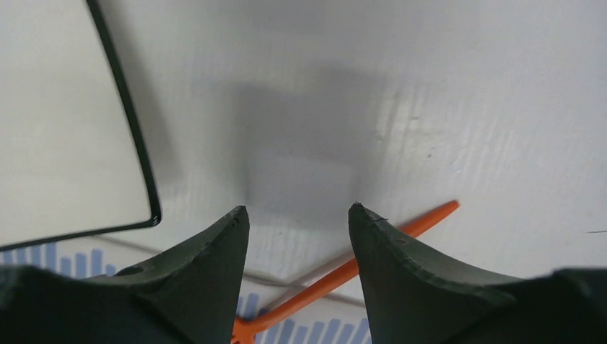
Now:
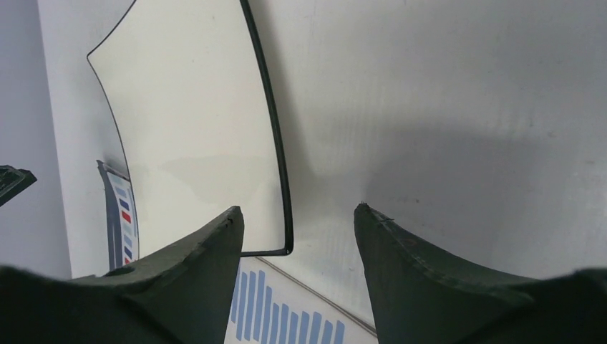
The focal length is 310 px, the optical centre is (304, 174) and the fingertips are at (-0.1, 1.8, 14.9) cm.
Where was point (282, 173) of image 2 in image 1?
[136, 125]
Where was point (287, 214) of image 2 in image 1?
[148, 179]
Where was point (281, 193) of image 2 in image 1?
[136, 155]
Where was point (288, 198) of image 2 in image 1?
[145, 158]
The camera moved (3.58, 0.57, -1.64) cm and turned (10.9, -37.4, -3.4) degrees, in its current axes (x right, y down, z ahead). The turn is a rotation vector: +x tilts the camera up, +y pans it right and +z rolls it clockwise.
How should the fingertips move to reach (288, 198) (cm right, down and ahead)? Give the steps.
In image 1: (145, 158)
Lens distortion: small
Corrected for the turn = (145, 158) rotated by (-10.9, 37.4, 3.4) degrees = (360, 215)
Disparity in x = 360 - 288 = 72 px
Pixels from centre = 360 - 304 = 56 px
Depth = (focal length × move right - pixels from centre × move ahead) / disparity = (310 × 3.58 - 56 × (-1.64)) / 72 = (1109.8 - (-91.84)) / 72 = 1201.64 / 72 = 16.7 cm
Right of the camera = (x - centre x) × depth / focal length = (288 - 304) × 16.7 / 310 = -0.9 cm
Down from the camera = (y - centre y) × depth / focal length = (198 - 174) × 16.7 / 310 = 1.3 cm
Offset = (right, down, depth) - fingertips = (-0.9, 1.3, 16.7) - (-0.1, 1.8, 14.9) = (-0.8, -0.5, 1.8) cm
Would closing now pinch that exact spot? no
